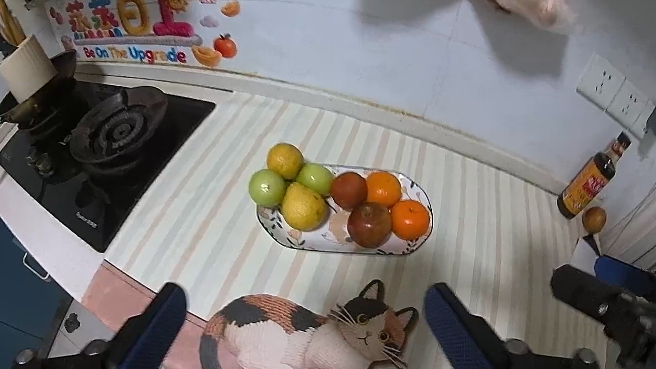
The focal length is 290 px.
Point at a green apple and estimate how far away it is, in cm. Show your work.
Position in the image: (266, 186)
Edge pixels: (260, 206), (273, 170)
Size in pixels = √((273 - 260)² + (206 - 170)²) = 38 px
True size ≈ 5.1 cm
Depth = focal length · true size / size in pixels = 290 · 5.1 / 38 = 38.9 cm
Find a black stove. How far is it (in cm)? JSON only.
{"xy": [90, 194], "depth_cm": 46.6}
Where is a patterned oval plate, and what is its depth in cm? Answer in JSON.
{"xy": [332, 237], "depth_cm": 42.9}
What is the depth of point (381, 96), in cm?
53.8
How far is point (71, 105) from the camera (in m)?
0.608
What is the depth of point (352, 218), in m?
0.399
